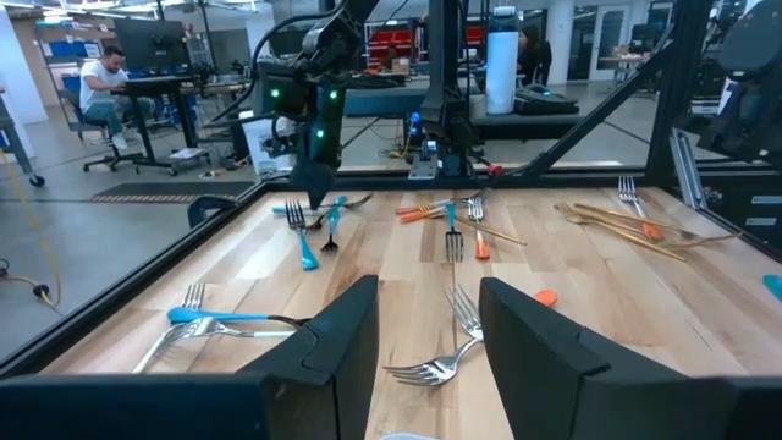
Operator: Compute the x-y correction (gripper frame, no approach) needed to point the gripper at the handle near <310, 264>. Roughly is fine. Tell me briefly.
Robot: Shift 11 centimeters left and 16 centimeters down.
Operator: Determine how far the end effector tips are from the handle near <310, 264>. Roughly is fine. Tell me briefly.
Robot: It's 40 centimeters.
